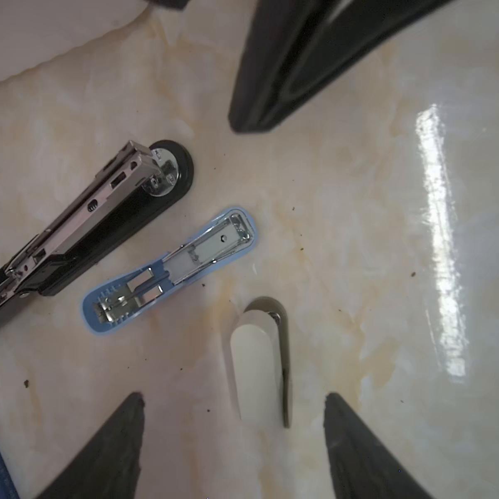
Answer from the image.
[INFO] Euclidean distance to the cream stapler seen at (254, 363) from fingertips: 5 cm
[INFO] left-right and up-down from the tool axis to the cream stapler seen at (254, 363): right by 1 cm / down by 2 cm
